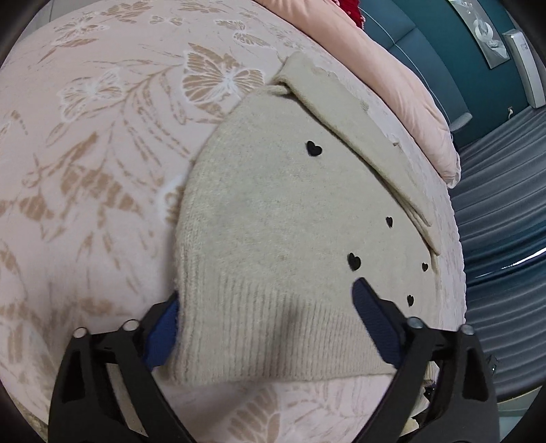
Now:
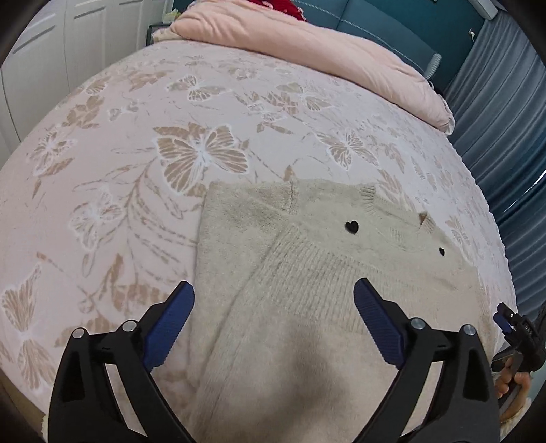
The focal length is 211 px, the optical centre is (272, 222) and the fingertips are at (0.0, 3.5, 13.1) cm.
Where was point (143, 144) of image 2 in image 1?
[174, 51]
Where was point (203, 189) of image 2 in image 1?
[217, 109]
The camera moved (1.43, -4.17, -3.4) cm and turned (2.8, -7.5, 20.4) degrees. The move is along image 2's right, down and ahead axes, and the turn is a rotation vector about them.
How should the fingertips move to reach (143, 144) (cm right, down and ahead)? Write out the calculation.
In image 1: (174, 51)
Lens distortion: too large to triangulate
Depth ≈ 22.4 cm
Right of the camera ≈ -16.7 cm
Down from the camera ≈ -10.1 cm
From the fingertips = (right, down, depth) - fingertips = (-16.7, -10.1, 22.4) - (0.0, 3.5, 13.1) = (-16.7, -13.6, 9.3) cm
Would closing now pinch that exact spot? no
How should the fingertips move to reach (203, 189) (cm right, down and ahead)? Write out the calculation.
In image 1: (217, 109)
Lens distortion: too large to triangulate
Depth ≈ 22.0 cm
Right of the camera ≈ -7.5 cm
Down from the camera ≈ -3.6 cm
From the fingertips = (right, down, depth) - fingertips = (-7.5, -3.6, 22.0) - (0.0, 3.5, 13.1) = (-7.5, -7.1, 8.9) cm
Would closing now pinch that exact spot? no
